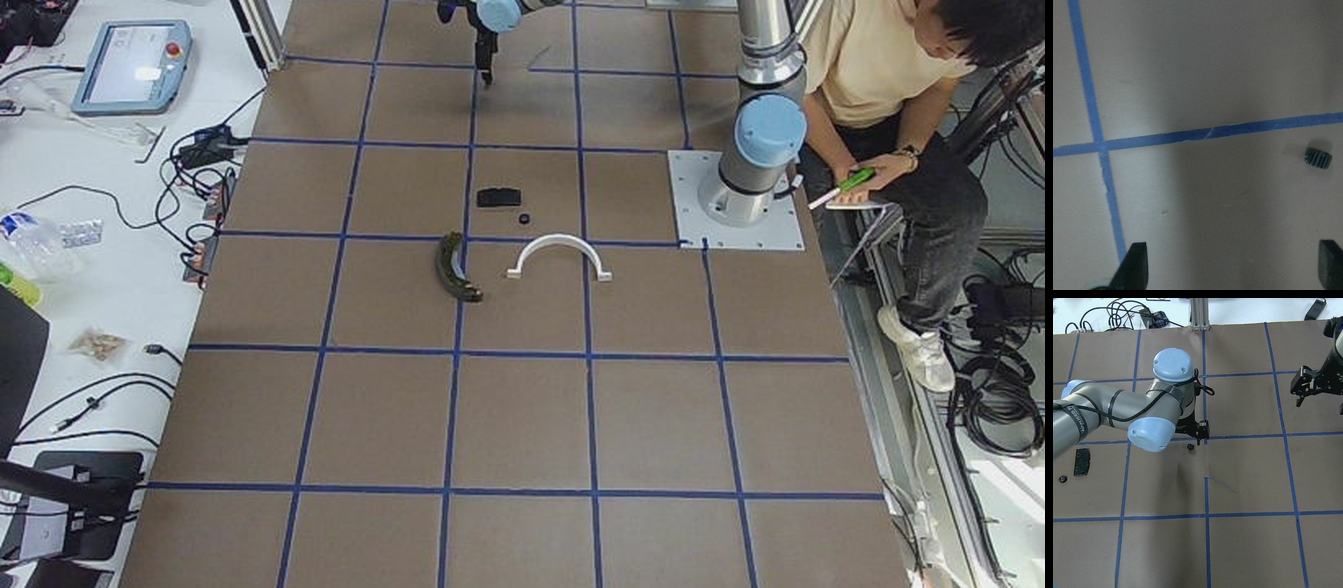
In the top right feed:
Measure point (1131, 45) to the small black toothed bearing gear at (1317, 157), straight line. Reply in plain English.

About 193 mm, straight-line.

Compared with the small black toothed bearing gear at (1317, 157), is point (1082, 244) closer to the camera? True or false?

False

I wonder if point (1229, 25) is further away from the camera than point (1103, 172). True or false?

False

Not the pixel distance, the real one: how far is point (1316, 25) from point (1103, 172)? Reply in plain English.

Around 233 mm.

What's the distance to point (1131, 45) from the camera position? Reply in plain English.

It's 247 mm away.

